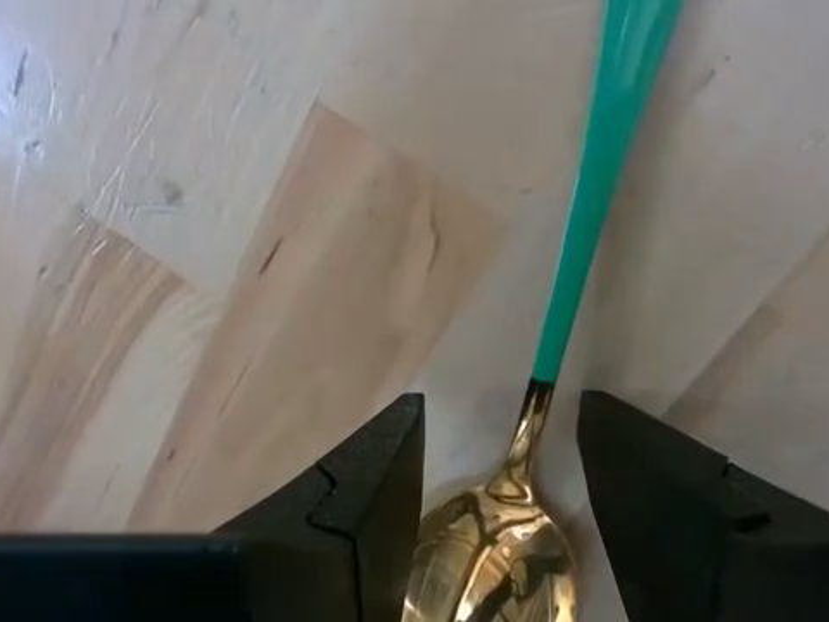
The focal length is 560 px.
the gold bowl at column 491, row 553 from gripper fingertips:
3cm.
in-plane offset from the tool axis to the green handle at column 591, row 206:
1cm to the right / 4cm up.
